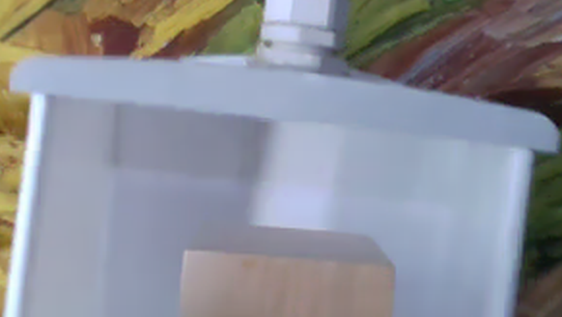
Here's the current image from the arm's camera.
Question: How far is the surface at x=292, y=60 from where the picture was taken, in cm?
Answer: About 28.8 cm from the camera.

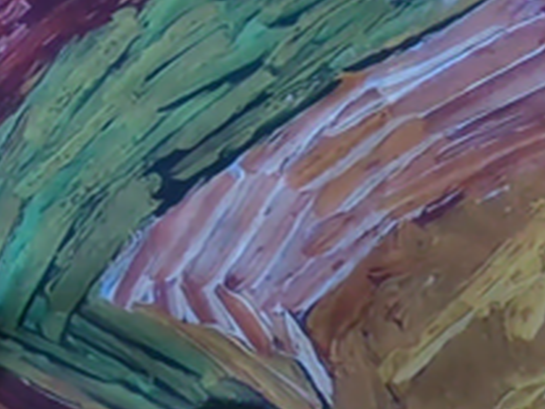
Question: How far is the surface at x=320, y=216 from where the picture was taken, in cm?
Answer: About 43.3 cm from the camera.

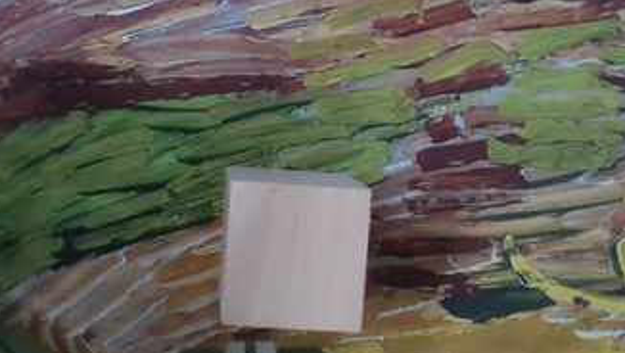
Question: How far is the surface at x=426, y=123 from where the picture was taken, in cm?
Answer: About 42.1 cm from the camera.

